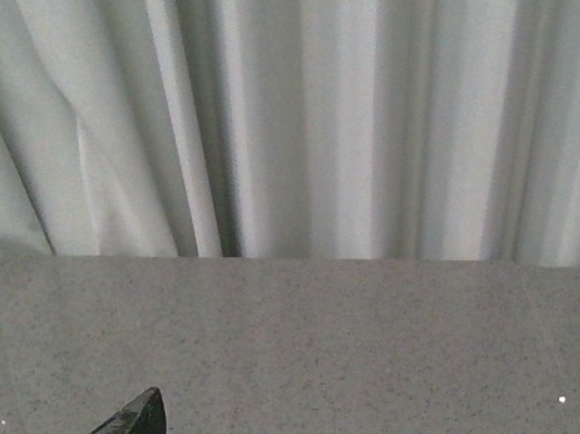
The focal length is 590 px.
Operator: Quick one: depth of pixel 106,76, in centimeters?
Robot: The camera is separated from pixel 106,76 by 63.6 centimeters.
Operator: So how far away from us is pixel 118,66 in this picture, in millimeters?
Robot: The depth of pixel 118,66 is 644 millimeters.
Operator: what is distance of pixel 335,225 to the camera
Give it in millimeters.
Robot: The range from the camera to pixel 335,225 is 738 millimeters.
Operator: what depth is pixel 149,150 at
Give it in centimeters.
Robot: Pixel 149,150 appears at a camera distance of 70.0 centimeters.
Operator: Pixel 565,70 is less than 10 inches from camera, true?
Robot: no
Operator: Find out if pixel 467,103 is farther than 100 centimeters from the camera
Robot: no
